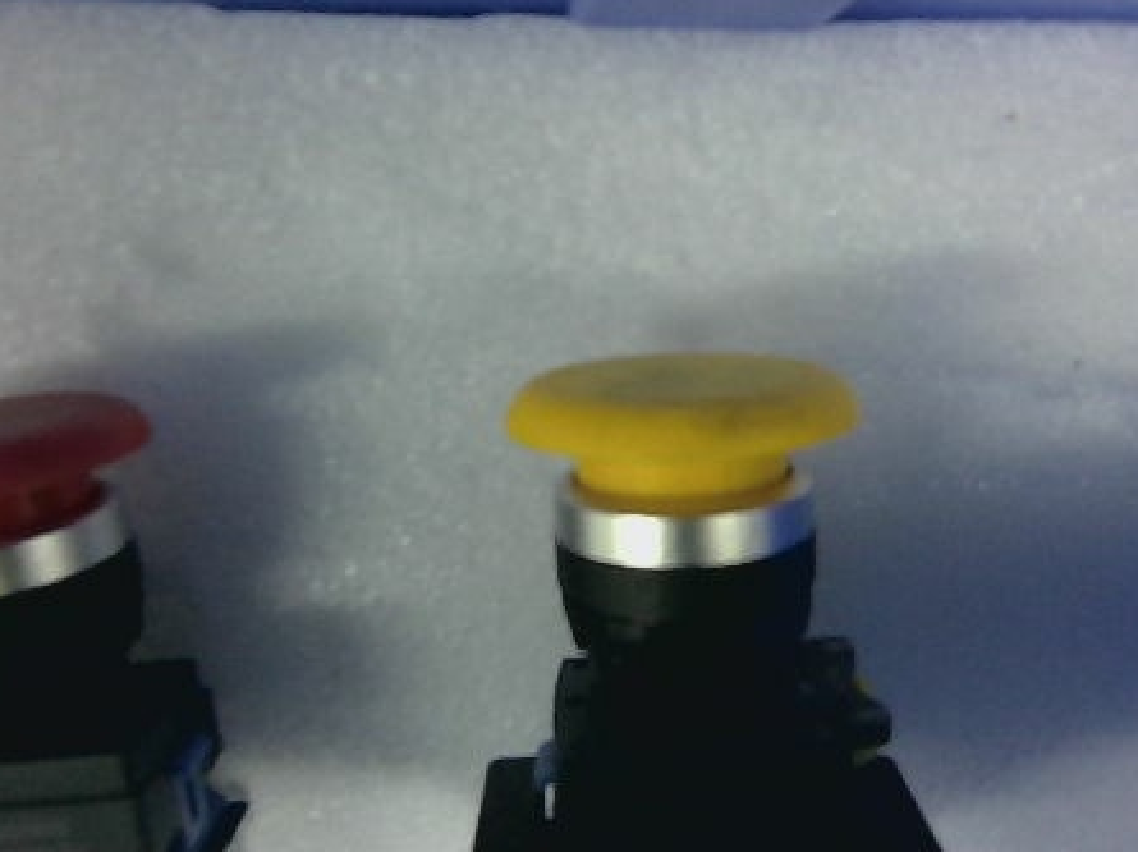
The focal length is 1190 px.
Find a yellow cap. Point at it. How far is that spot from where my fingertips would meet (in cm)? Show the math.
Where the fingertips would meet: pixel (689, 831), depth ≈ 16.0 cm
Yellow cap: pixel (668, 433), depth ≈ 12.7 cm
Ahead = object depth - fingertip depth = 12.7 - 16.0 = -3.3 cm
Right of the fingertips ≈ -0.5 cm
Down from the fingertips ≈ -5.5 cm
Total distance = √(ahead² + right² + down²) = √((-3.3)² + (-0.5)² + (-5.5)²) = 6.4 cm
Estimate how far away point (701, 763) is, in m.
0.134
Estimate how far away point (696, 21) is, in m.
0.148
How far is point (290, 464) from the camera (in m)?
0.164
